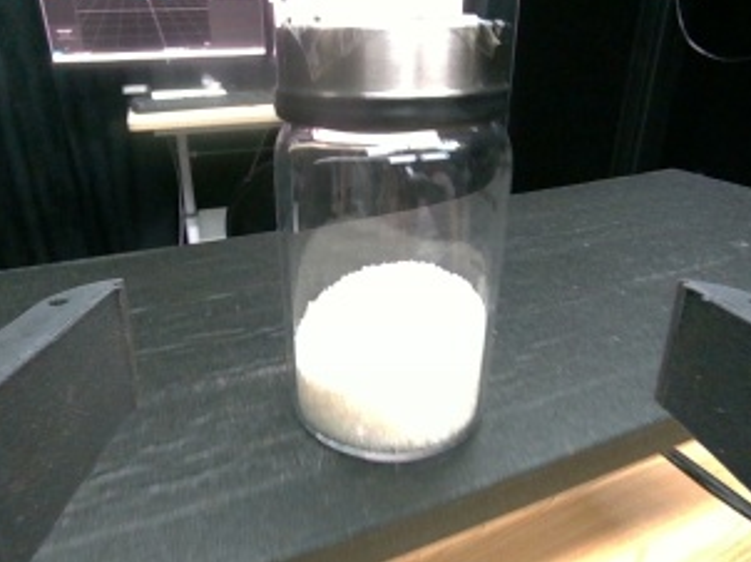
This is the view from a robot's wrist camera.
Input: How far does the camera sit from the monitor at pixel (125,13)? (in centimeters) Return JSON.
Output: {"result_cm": 165.0}
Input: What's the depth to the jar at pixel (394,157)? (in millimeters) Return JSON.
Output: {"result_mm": 116}
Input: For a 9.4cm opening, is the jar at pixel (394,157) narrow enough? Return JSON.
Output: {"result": true}
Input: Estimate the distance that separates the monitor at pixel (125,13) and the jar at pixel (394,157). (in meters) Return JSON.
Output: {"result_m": 1.838}
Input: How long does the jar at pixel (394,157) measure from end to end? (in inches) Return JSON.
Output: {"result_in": 4.2}
